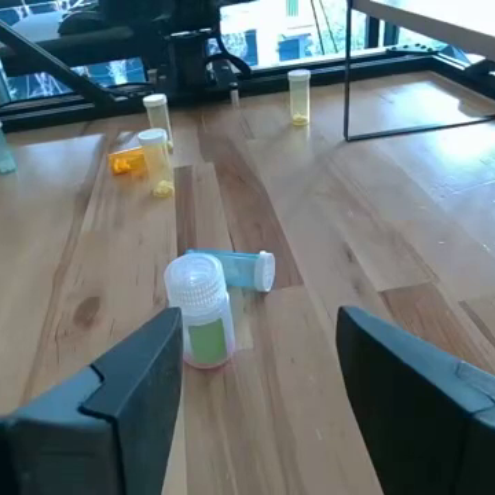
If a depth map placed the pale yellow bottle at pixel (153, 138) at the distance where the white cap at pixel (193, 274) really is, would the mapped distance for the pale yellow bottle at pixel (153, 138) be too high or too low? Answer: too low
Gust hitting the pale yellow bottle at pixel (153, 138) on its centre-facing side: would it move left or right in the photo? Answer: left
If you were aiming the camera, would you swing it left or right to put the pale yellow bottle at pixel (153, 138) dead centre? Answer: left
